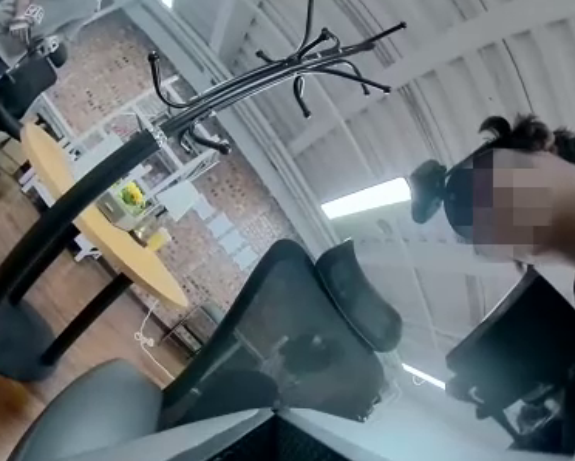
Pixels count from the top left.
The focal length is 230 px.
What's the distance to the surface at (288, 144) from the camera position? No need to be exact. Around 306 cm.
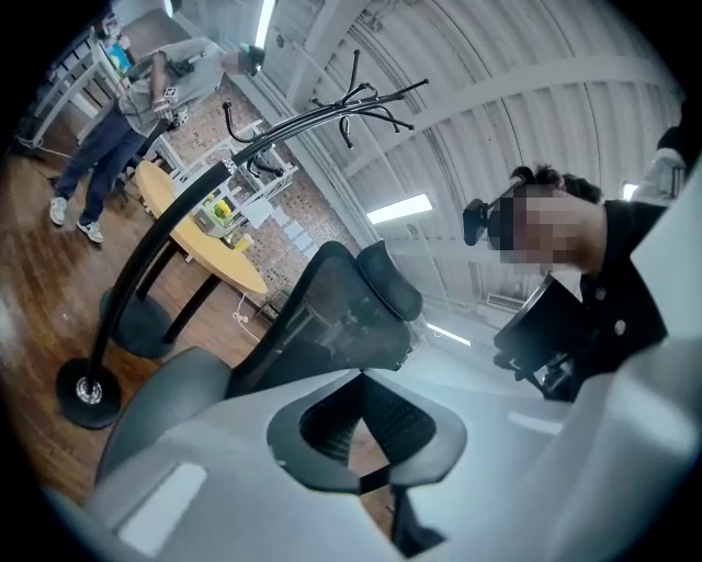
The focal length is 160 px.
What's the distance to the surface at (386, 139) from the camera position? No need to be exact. Around 157 cm.
